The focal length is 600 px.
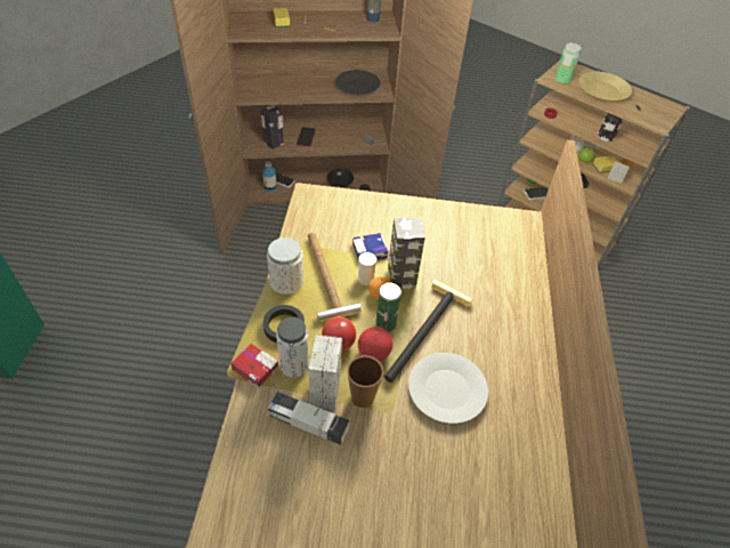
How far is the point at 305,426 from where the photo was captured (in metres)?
1.290

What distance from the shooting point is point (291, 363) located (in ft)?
4.398

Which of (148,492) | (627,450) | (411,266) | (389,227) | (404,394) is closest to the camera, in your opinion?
(627,450)

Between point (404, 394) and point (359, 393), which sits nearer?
point (359, 393)

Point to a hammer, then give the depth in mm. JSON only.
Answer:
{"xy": [427, 325], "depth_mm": 1477}

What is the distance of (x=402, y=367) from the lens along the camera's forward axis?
1.402 m

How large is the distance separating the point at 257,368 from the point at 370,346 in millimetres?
265

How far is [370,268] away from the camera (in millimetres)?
1536

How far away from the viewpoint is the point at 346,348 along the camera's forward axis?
1410 mm

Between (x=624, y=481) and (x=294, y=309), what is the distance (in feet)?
2.708

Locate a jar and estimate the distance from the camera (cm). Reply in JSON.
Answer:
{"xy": [285, 266], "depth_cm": 146.7}

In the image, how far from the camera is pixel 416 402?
4.421 ft

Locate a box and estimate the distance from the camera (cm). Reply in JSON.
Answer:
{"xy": [309, 418], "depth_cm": 128.5}

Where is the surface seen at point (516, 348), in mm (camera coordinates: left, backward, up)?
(-375, -1477, -185)

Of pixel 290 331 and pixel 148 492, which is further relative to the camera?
pixel 148 492

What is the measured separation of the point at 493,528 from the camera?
1.191m

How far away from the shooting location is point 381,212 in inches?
69.77

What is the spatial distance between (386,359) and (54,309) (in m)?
1.859

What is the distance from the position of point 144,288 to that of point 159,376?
49.0 centimetres

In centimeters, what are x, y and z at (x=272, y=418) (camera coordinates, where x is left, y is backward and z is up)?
(20.6, -132.2, -32.1)
